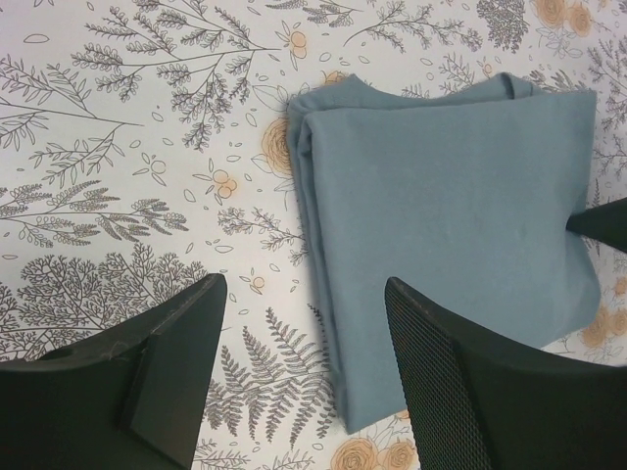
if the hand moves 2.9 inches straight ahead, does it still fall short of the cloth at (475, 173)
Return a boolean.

true

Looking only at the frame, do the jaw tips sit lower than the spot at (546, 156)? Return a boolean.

true

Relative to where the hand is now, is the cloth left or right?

right

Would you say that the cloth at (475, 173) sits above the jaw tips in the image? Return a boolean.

true

